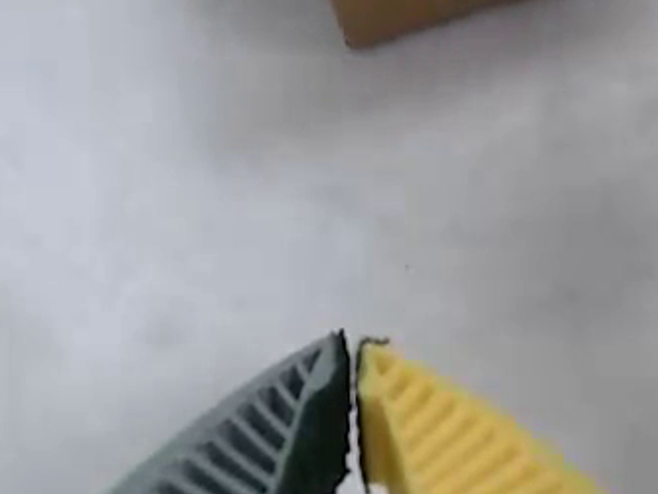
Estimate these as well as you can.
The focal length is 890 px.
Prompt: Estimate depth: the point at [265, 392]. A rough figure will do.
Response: The camera is 12 cm from the point at [265, 392].

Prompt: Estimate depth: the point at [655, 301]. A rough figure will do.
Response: The camera is 18 cm from the point at [655, 301].

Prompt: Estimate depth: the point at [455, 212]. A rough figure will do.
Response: The camera is 20 cm from the point at [455, 212].

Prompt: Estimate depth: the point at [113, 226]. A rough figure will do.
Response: The camera is 23 cm from the point at [113, 226].

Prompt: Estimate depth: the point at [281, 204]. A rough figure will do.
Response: The camera is 22 cm from the point at [281, 204].

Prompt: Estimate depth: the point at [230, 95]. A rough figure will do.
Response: The camera is 24 cm from the point at [230, 95].

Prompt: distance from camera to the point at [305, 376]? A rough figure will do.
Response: Its depth is about 12 cm.

